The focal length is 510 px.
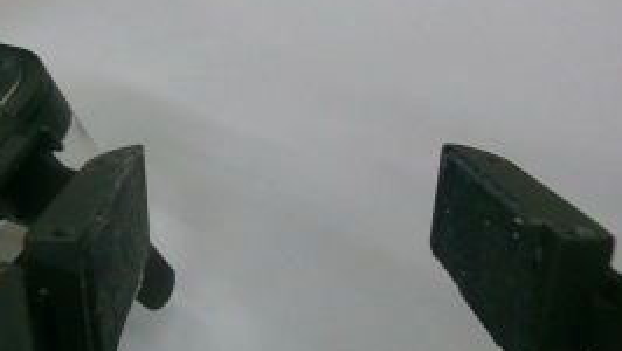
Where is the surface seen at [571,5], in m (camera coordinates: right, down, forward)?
(0.122, -0.080, 0.251)

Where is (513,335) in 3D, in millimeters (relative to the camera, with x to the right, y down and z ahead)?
(30, 24, 82)

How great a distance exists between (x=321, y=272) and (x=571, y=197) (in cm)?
9.4

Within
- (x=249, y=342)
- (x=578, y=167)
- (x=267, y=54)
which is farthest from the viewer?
(x=267, y=54)

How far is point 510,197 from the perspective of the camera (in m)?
0.083

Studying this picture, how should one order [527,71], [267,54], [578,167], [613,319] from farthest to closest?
[267,54], [527,71], [578,167], [613,319]

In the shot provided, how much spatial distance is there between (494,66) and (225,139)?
0.125 metres

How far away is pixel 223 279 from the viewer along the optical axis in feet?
0.626

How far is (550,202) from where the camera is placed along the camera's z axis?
3.22 inches

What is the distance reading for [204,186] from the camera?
0.216m

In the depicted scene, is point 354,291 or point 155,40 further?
point 155,40

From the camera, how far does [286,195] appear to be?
20.9cm

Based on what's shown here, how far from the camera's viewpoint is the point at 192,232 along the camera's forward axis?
0.204 meters

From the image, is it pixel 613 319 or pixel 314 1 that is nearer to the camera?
pixel 613 319

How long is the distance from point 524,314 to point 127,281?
6.2 cm

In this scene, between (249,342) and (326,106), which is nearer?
(249,342)

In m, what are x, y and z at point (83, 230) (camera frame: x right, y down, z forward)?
(-0.032, 0.008, 0.068)

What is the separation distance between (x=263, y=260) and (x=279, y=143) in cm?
5.6

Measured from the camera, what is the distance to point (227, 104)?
24.3 centimetres

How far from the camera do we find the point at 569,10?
24.9cm

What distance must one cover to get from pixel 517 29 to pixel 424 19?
4.3 cm

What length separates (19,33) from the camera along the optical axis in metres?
0.298

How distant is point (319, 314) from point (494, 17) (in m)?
0.168
